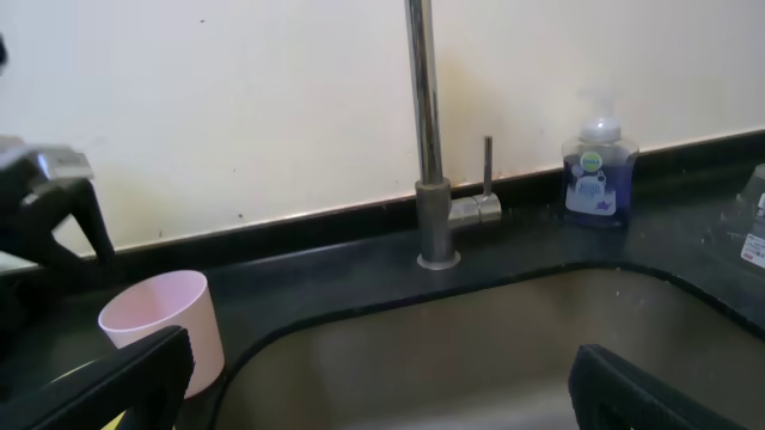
Of the two upright gridlines in a rule-of-thirds overlay, which one, right or left, is closer to the soap bottle at column 599, row 154? -> right
Would a hand coming straight in from the left edge of the frame pass the soap bottle at column 599, row 154's horizontal position before reaching the chrome faucet's? -> no
